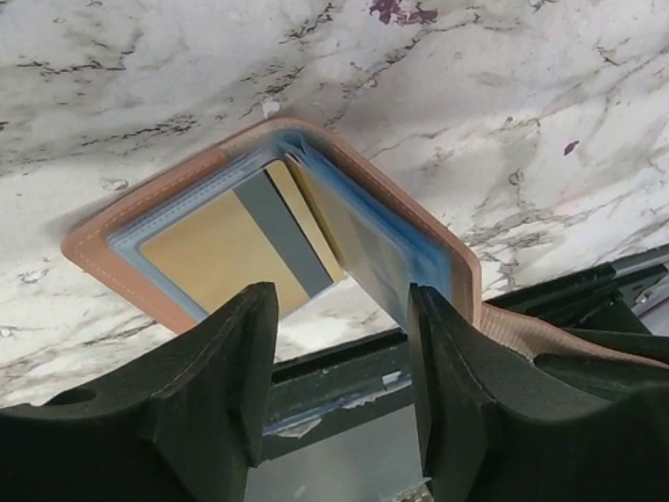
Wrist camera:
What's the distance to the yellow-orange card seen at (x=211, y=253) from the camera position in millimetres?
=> 196 millimetres or so.
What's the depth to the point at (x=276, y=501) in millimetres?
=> Close to 538 millimetres.
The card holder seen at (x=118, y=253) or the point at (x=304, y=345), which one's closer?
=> That's the card holder seen at (x=118, y=253).
